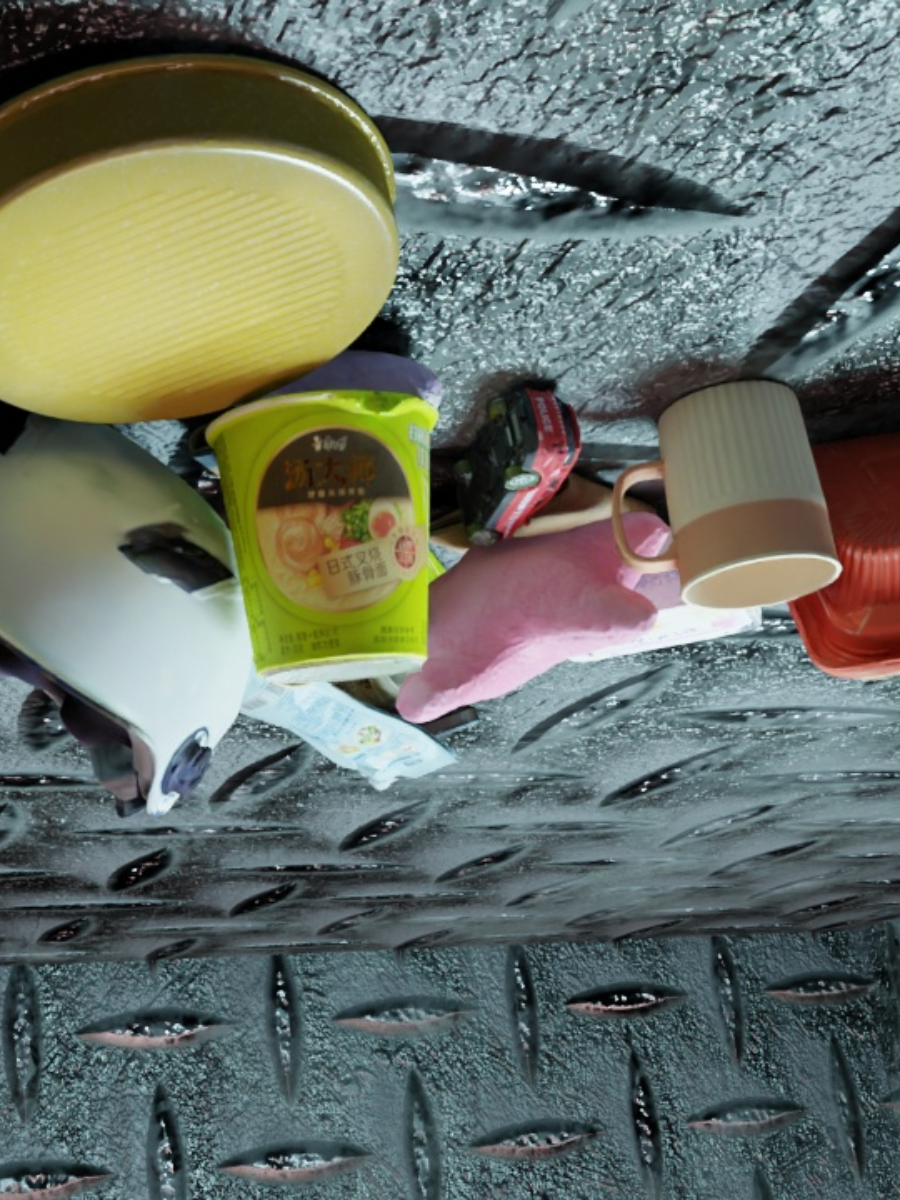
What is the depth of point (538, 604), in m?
0.88
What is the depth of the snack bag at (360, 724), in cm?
116.1
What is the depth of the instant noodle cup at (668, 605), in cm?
102.8
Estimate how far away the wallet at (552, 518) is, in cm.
97.7
